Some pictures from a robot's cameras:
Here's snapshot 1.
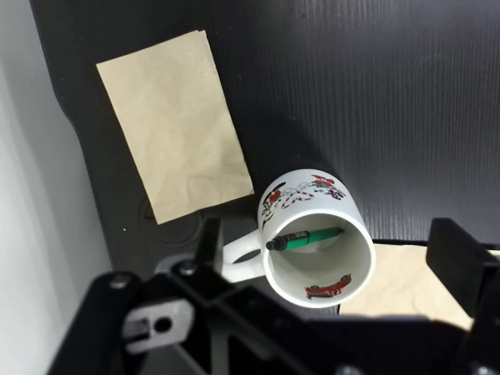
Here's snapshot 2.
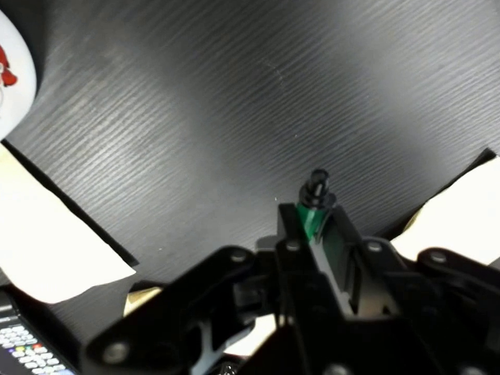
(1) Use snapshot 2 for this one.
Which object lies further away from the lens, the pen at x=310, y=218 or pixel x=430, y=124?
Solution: Pixel x=430, y=124.
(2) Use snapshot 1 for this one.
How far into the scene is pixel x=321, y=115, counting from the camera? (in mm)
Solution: 372 millimetres.
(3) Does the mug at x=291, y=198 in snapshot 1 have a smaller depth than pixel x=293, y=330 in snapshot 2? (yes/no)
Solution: No.
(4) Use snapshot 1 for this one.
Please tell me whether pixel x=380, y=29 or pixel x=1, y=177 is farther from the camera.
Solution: Pixel x=1, y=177.
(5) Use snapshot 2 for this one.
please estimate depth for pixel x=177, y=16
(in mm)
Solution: 224 millimetres.
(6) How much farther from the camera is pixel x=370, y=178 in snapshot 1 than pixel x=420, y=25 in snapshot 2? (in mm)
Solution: 155 millimetres.
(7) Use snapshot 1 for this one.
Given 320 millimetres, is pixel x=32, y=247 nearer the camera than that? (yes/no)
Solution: No.
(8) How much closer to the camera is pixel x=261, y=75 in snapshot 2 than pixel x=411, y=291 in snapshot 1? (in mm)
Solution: 181 millimetres.
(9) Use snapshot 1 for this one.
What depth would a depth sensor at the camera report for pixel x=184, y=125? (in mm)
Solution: 371 millimetres.
